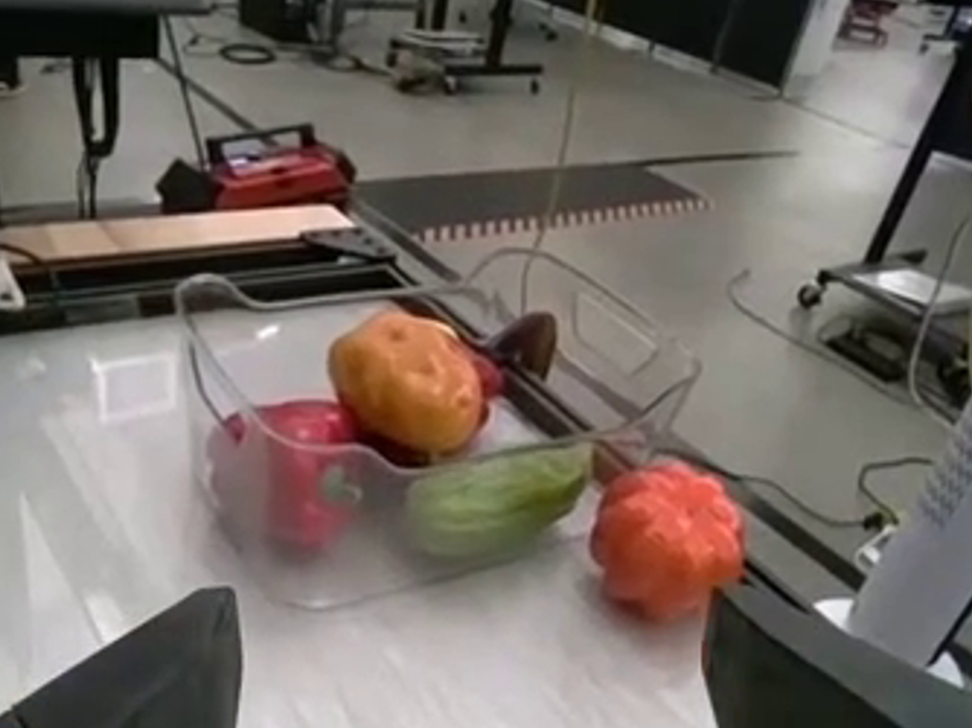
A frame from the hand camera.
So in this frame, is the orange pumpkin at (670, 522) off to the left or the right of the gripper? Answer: Right
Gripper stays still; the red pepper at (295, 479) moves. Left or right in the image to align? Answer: Right
